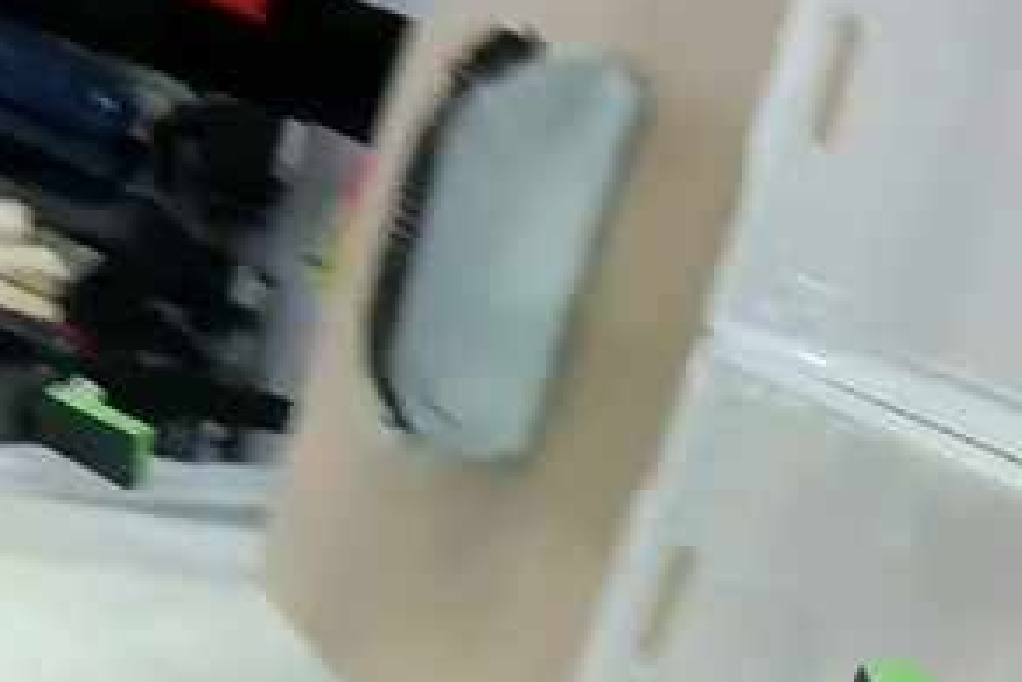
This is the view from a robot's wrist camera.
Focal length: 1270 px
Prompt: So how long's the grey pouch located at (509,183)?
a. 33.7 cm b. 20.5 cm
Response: b

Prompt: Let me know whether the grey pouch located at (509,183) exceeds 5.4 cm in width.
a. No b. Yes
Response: b

